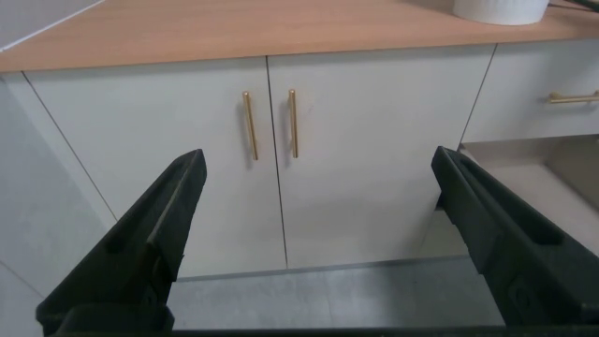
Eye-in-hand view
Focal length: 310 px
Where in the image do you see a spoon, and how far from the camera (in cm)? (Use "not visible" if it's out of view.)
not visible
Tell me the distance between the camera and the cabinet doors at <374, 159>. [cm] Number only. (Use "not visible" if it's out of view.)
67.2
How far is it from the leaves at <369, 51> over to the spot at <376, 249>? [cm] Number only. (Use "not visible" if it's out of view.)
not visible
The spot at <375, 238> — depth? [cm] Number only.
87.1
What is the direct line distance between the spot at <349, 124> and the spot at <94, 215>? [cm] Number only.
60.3
